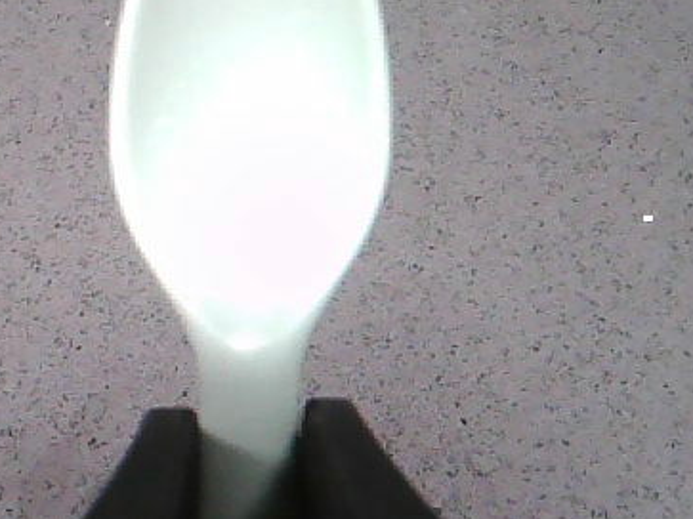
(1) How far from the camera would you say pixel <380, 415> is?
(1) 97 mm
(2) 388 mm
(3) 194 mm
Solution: 2
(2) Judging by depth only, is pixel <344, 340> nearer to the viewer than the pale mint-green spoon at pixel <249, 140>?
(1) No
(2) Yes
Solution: 1
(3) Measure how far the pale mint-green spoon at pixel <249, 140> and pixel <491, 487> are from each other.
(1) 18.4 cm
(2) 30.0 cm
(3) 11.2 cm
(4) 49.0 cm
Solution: 2
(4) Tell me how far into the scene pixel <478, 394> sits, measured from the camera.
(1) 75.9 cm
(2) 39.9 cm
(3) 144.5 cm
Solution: 2
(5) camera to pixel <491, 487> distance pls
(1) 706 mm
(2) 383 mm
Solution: 2
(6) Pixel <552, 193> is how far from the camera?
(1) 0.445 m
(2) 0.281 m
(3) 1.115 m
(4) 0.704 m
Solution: 1
